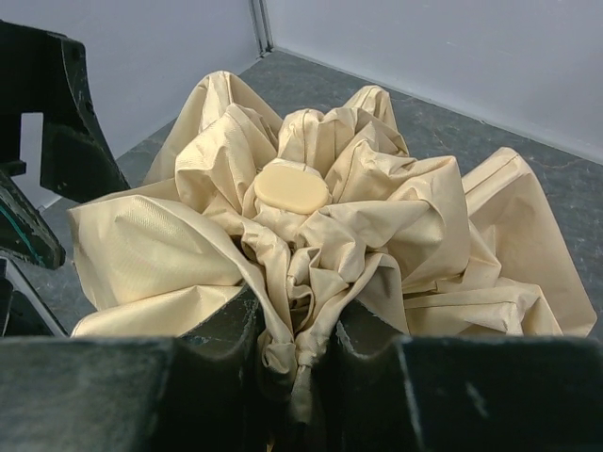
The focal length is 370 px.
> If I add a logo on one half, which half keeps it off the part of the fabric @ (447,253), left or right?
Left.
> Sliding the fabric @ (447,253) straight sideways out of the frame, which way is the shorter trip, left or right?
Right.
